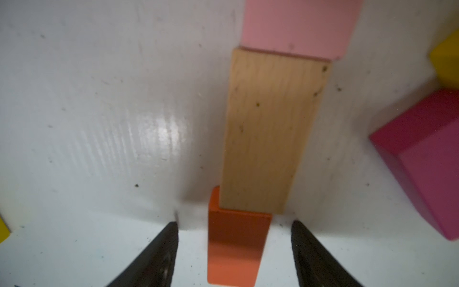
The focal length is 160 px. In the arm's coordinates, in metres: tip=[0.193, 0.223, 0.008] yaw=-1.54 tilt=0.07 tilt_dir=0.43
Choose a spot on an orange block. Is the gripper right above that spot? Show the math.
Orange block: at (238, 229)
Spot straight below the gripper: (233, 233)
Error right in the image ≈ 0.003 m
Error up in the image ≈ 0.018 m
Image right, in the arm's axes = (cos(yaw), sin(yaw)) = (cos(-1.54), sin(-1.54)) = (0.031, -1.000)
Image up, in the arm's axes = (-sin(yaw), cos(yaw)) = (1.000, 0.031)
Move = error right × image right + error up × image up = 0.003 × (0.031, -1.000) + 0.018 × (1.000, 0.031) = (0.018, -0.002) m
Target = tip + move = (0.193, 0.223) + (0.018, -0.002) = (0.211, 0.221) m
Length of the move = √(0.018² + (-0.002)²) = 0.018 m
Lined up (within 0.02 m)? 0.018 < 0.02, so yes
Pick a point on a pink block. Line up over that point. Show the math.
Pink block: at (416, 142)
Spot straight below the gripper: (233, 233)
Error right in the image ≈ 0.064 m
Error up in the image ≈ 0.062 m
Image right, in the arm's axes = (cos(yaw), sin(yaw)) = (cos(-1.54), sin(-1.54)) = (0.031, -1.000)
Image up, in the arm's axes = (-sin(yaw), cos(yaw)) = (1.000, 0.031)
Move = error right × image right + error up × image up = 0.064 × (0.031, -1.000) + 0.062 × (1.000, 0.031) = (0.064, -0.062) m
Target = tip + move = (0.193, 0.223) + (0.064, -0.062) = (0.257, 0.161) m
Length of the move = √(0.064² + (-0.062)²) = 0.089 m
Lined up already (within 0.02 m)? 0.089 ≥ 0.02, so no
